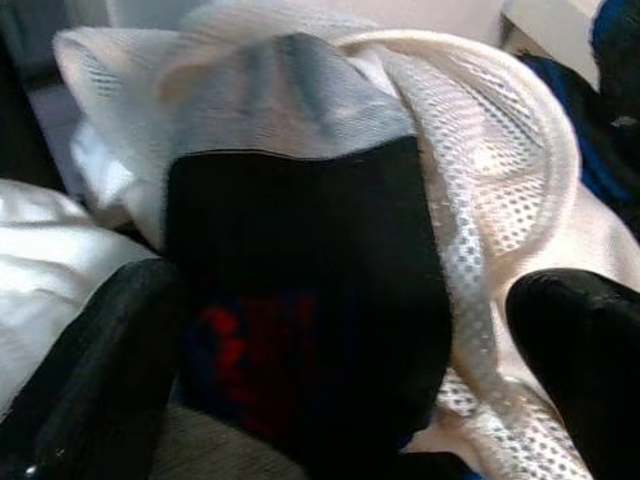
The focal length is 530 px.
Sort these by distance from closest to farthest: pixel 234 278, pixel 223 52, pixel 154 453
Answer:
pixel 154 453, pixel 234 278, pixel 223 52

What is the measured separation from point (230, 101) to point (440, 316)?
0.07 m

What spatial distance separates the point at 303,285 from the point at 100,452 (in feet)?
0.16

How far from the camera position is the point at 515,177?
0.392ft

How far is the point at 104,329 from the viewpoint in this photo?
0.07 metres

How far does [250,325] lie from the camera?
101mm

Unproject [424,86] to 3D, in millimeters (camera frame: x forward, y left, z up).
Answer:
(119, -23, 35)

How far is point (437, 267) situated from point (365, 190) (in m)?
0.02

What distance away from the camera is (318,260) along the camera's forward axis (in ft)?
0.34

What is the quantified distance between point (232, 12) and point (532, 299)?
0.10 metres

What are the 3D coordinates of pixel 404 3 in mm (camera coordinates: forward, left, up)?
(294, -46, 131)

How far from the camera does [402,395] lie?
0.10 metres

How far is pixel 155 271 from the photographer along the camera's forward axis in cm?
8.8

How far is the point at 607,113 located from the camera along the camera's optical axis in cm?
13.7

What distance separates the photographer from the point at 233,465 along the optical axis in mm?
87

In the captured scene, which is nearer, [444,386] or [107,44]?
[444,386]
